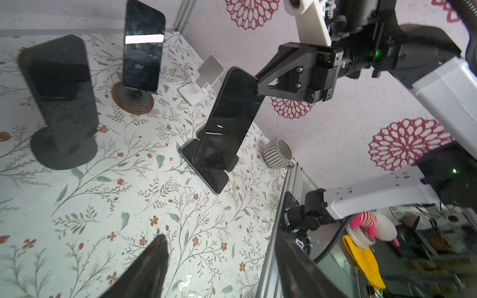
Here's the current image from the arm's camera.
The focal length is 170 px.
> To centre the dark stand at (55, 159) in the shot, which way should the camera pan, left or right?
left
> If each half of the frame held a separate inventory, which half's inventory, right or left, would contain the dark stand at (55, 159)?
left
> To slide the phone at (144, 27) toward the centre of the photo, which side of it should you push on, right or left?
left
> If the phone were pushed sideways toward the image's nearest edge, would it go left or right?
left
